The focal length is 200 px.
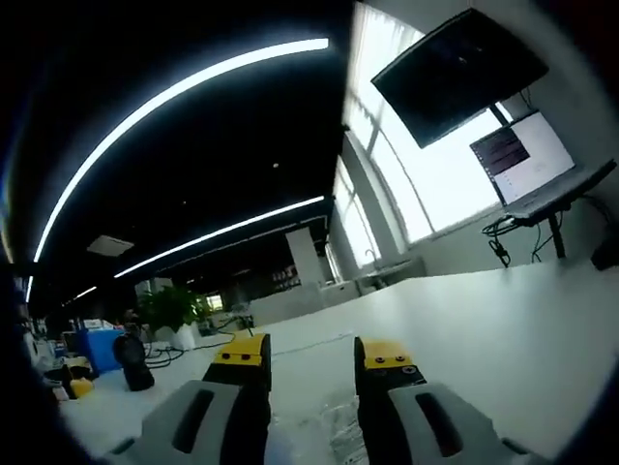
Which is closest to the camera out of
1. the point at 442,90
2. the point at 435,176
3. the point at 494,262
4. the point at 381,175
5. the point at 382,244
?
the point at 442,90

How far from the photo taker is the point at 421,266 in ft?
5.55

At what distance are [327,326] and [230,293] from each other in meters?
5.25

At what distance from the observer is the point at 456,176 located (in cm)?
107.3

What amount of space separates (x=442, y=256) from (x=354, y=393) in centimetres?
156.0

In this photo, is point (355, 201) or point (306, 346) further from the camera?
point (355, 201)

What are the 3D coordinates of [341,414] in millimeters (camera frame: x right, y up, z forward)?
(23, -193, 166)

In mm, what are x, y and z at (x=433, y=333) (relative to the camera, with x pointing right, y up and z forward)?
(194, -162, 290)

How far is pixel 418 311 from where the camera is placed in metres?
0.45

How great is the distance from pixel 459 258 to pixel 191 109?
2.85 meters

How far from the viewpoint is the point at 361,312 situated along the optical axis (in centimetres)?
68.4

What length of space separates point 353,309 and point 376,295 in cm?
17.6

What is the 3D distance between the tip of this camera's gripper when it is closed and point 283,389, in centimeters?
23.5

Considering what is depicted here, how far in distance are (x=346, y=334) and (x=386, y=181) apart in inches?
76.27

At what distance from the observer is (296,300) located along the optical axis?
115.7 centimetres

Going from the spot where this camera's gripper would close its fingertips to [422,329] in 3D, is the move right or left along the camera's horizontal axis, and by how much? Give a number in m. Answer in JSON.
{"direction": "right", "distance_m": 0.180}

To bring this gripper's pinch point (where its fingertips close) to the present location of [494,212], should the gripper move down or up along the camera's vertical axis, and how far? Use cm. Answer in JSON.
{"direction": "up", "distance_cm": 20.5}

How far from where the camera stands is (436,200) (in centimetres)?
137.1

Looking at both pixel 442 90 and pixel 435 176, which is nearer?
pixel 442 90

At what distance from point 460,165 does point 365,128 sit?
137.2 centimetres

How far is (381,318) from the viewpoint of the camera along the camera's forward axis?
52.0 centimetres

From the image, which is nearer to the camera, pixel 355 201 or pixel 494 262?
pixel 494 262

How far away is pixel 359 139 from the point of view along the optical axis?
2333 millimetres

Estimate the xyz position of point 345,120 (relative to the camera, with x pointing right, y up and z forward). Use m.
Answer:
(0.326, 1.600, 2.420)

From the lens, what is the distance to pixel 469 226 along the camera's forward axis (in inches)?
42.48

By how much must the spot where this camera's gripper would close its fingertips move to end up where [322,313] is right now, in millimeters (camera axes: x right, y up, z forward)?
(-6, -289, 795)

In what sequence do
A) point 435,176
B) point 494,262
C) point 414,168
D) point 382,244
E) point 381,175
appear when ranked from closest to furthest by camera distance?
point 494,262 < point 435,176 < point 414,168 < point 381,175 < point 382,244
